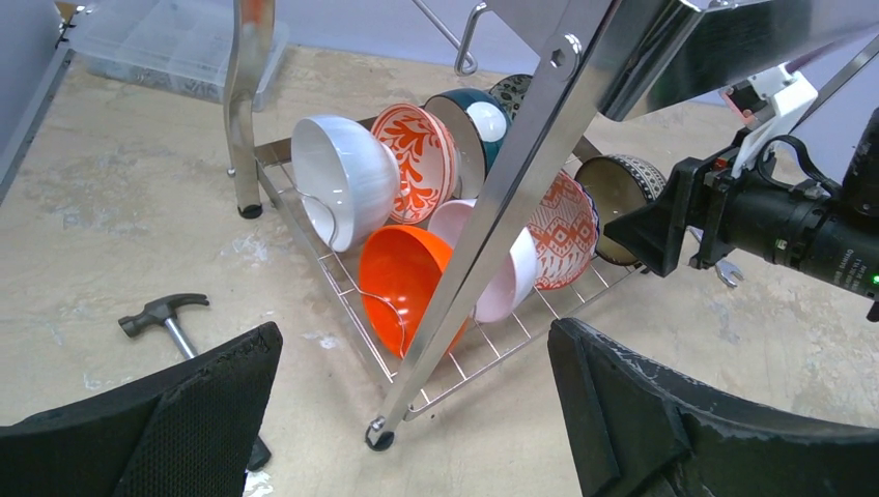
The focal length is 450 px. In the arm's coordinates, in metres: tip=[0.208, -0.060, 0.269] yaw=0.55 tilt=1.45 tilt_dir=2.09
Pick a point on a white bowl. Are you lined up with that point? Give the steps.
White bowl: pixel (346, 171)
Going straight down, the gripper lands at: (354, 466)
Offset right in the image ≈ -0.040 m
Offset up in the image ≈ 0.183 m
Image right, in the arm's axes = (cos(yaw), sin(yaw)) = (cos(0.55), sin(0.55)) = (0.853, 0.523)
Image up, in the arm's axes = (-sin(yaw), cos(yaw)) = (-0.523, 0.853)
Move = offset right * image right + offset up * image up = -0.040 * (0.853, 0.523) + 0.183 * (-0.523, 0.853) = (-0.130, 0.135) m
Goal = tip + move = (0.208, -0.060) + (-0.130, 0.135) = (0.078, 0.075) m
Length of the move = sqrt((-0.130)^2 + 0.135^2) = 0.187 m
Lined up (within 0.02 m)? 0.187 >= 0.02, so no
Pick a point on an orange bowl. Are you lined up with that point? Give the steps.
Orange bowl: pixel (407, 254)
Going straight down, the gripper lands at: (354, 466)
Offset right in the image ≈ 0.017 m
Offset up in the image ≈ 0.140 m
Image right, in the arm's axes = (cos(yaw), sin(yaw)) = (cos(0.55), sin(0.55)) = (0.853, 0.523)
Image up, in the arm's axes = (-sin(yaw), cos(yaw)) = (-0.523, 0.853)
Move = offset right * image right + offset up * image up = 0.017 * (0.853, 0.523) + 0.140 * (-0.523, 0.853) = (-0.059, 0.128) m
Goal = tip + move = (0.208, -0.060) + (-0.059, 0.128) = (0.149, 0.068) m
Length of the move = sqrt((-0.059)^2 + 0.128^2) = 0.141 m
Lined up (within 0.02 m)? 0.141 >= 0.02, so no
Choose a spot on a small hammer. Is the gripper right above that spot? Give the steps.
Small hammer: pixel (160, 310)
Going straight down, the gripper lands at: (354, 466)
Offset right in the image ≈ -0.176 m
Offset up in the image ≈ 0.108 m
Image right, in the arm's axes = (cos(yaw), sin(yaw)) = (cos(0.55), sin(0.55)) = (0.853, 0.523)
Image up, in the arm's axes = (-sin(yaw), cos(yaw)) = (-0.523, 0.853)
Move = offset right * image right + offset up * image up = -0.176 * (0.853, 0.523) + 0.108 * (-0.523, 0.853) = (-0.207, 0.000) m
Goal = tip + move = (0.208, -0.060) + (-0.207, 0.000) = (0.001, -0.060) m
Length of the move = sqrt((-0.207)^2 + 0.000^2) = 0.207 m
Lined up (within 0.02 m)? 0.207 >= 0.02, so no
